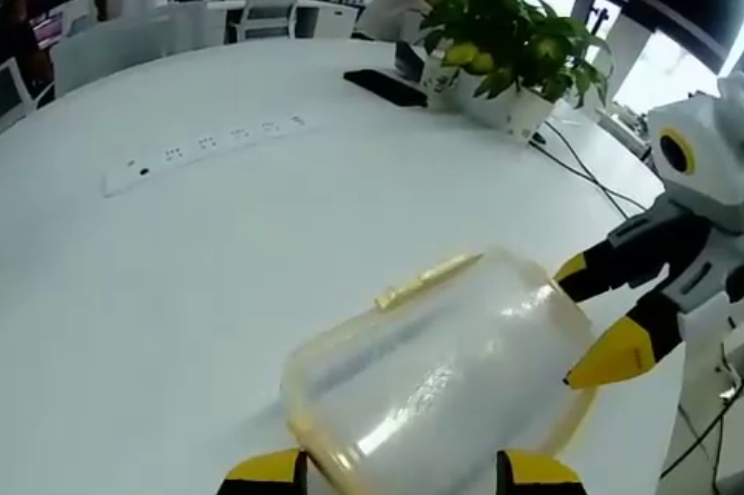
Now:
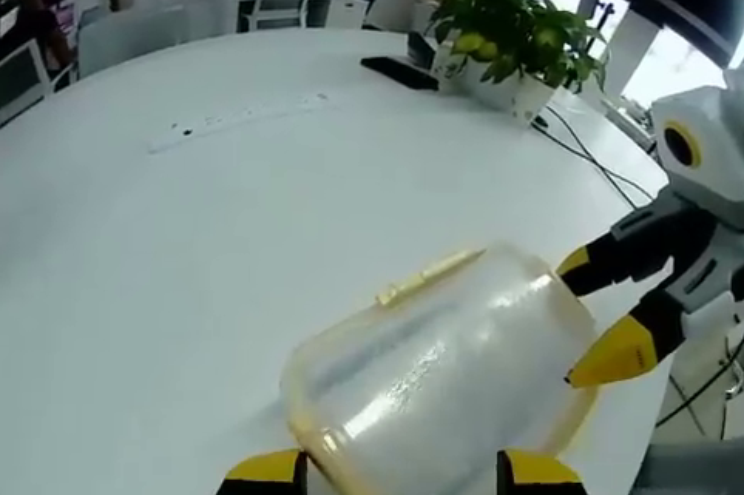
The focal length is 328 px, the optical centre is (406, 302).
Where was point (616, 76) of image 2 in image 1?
[613, 84]
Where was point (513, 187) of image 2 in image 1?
[511, 220]
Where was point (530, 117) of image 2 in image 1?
[528, 135]
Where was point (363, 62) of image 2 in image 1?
[346, 76]
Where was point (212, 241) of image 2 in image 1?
[170, 310]
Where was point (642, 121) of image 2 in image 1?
[636, 127]
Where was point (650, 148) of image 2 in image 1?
[644, 155]
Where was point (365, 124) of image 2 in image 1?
[346, 150]
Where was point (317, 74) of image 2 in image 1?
[297, 91]
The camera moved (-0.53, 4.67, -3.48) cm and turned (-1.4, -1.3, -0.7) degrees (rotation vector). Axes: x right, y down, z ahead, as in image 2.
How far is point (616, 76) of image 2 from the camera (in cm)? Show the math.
Match in image 1: (613, 84)
Lens distortion: too large to triangulate
Depth by eye ≈ 308.3 cm
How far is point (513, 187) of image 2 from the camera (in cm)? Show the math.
Match in image 1: (511, 220)
Lens distortion: too large to triangulate
Depth by eye ≈ 40.1 cm
